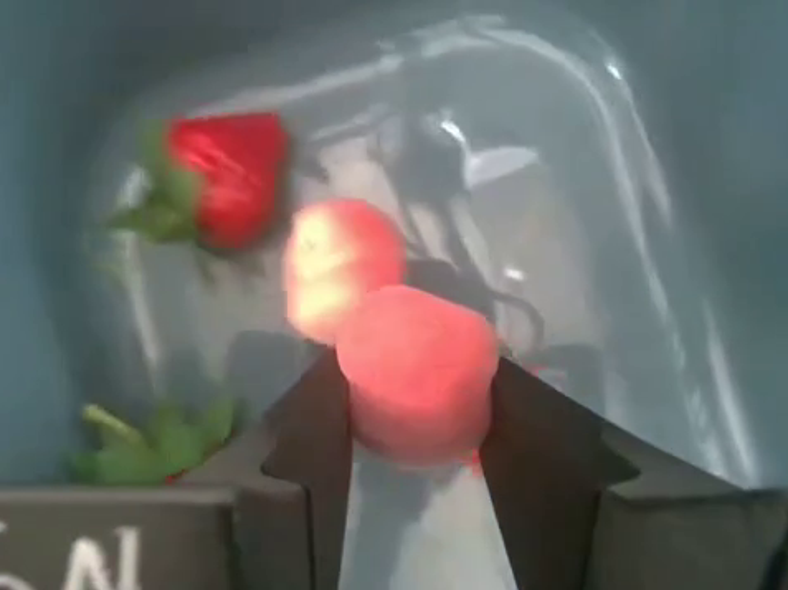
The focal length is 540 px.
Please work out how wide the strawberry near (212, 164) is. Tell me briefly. About 3.2 centimeters.
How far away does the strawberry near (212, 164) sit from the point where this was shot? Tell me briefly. 12.3 centimeters.
